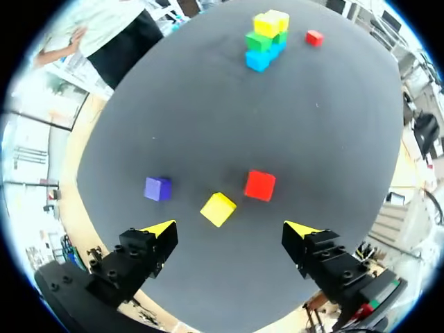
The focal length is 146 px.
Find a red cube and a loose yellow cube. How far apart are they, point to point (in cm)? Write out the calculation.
Red cube: pixel (260, 185), depth ≈ 16.4 cm
Loose yellow cube: pixel (217, 208), depth ≈ 17.0 cm
Difference across the image ≈ 5.8 cm
Depth difference = 17.0 − 16.4 = 0.6 cm
Distance = √(difference across the image² + depth difference²) = √(5.8² + 0.6²) = 5.8 cm
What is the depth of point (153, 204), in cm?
22.0
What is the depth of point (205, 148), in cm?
21.2
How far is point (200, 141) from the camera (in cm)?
21.4
